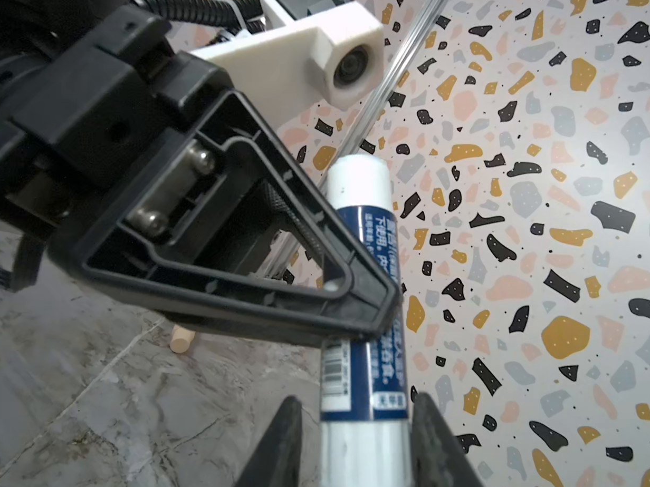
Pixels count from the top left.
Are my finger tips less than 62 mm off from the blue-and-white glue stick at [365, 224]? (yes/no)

yes

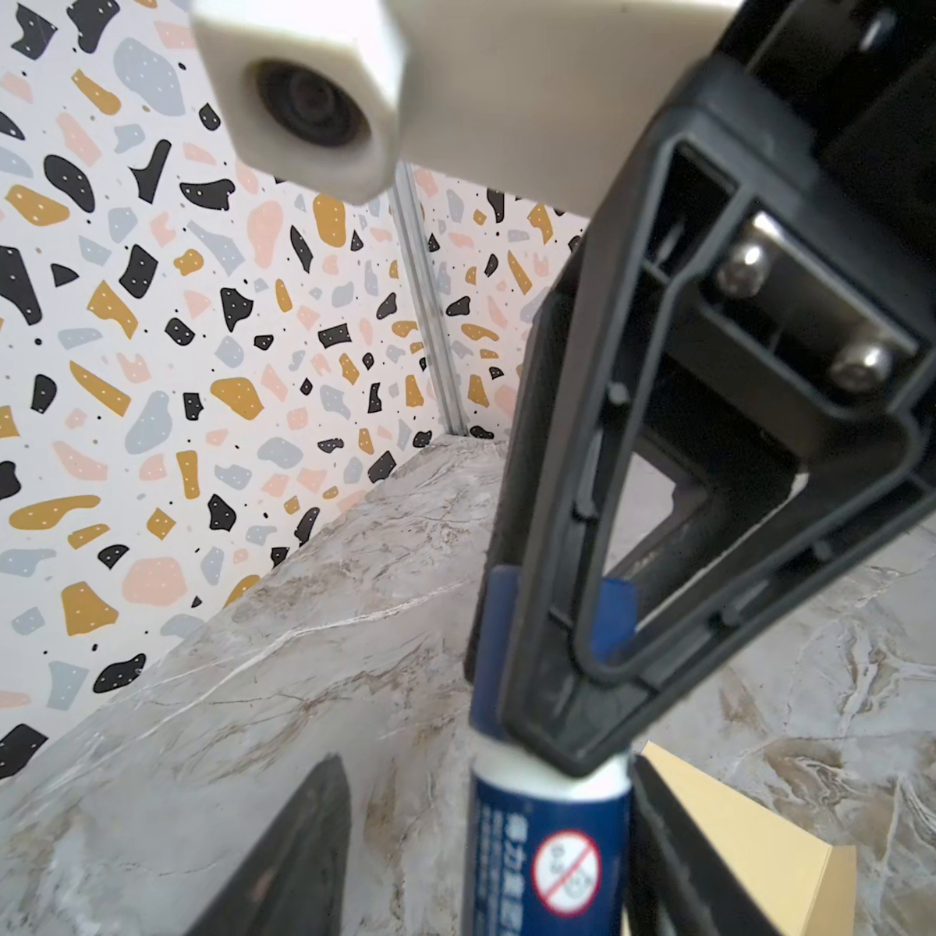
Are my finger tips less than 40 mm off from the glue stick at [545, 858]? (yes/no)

yes

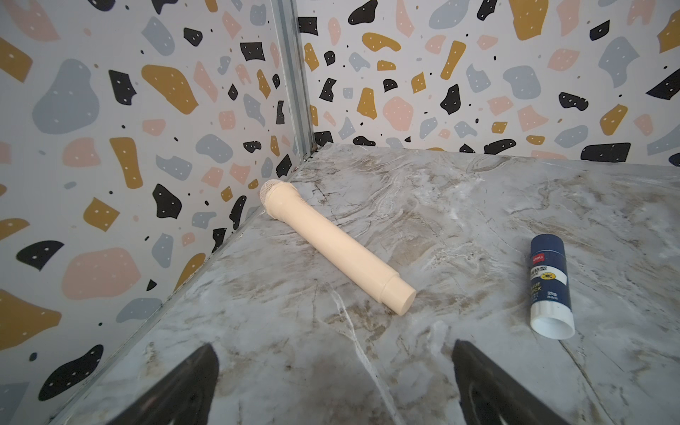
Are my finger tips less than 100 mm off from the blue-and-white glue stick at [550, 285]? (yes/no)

no

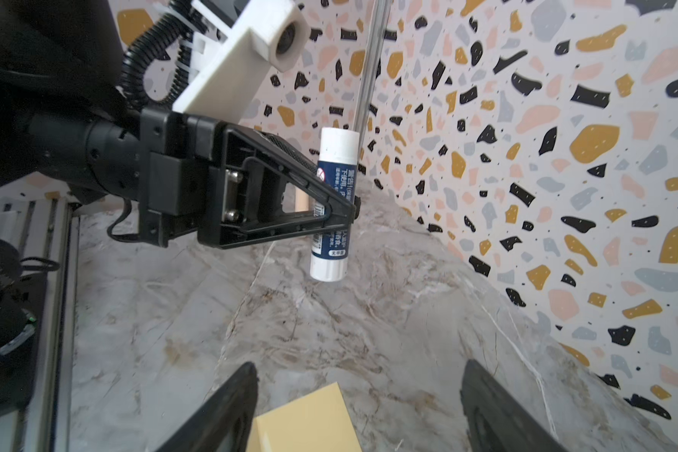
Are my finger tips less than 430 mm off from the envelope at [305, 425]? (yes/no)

yes

